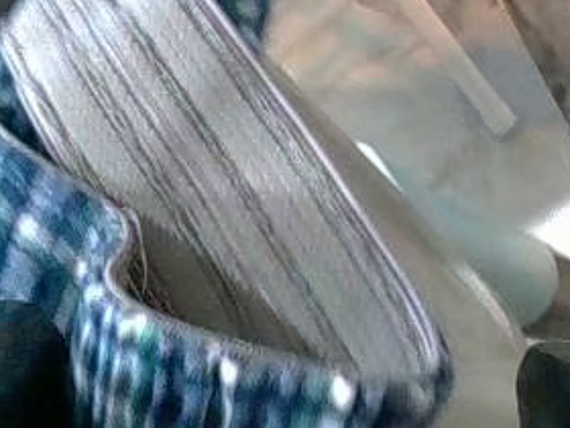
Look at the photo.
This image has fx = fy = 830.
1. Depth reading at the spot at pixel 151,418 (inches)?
3.0
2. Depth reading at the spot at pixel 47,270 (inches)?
4.0
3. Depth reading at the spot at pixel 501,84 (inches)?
31.4
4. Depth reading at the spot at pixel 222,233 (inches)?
3.9
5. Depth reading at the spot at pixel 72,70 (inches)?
4.4
